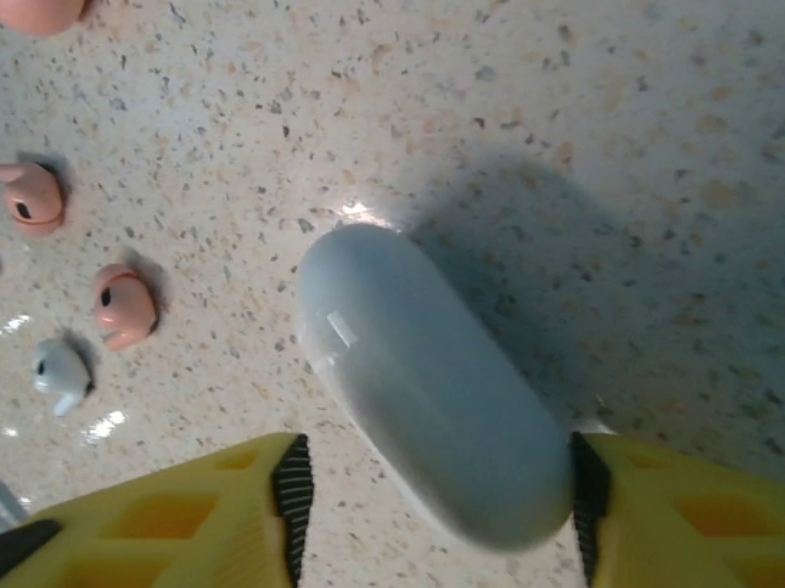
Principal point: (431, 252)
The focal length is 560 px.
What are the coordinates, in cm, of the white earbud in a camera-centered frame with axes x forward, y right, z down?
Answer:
(18.8, -12.5, 4.0)
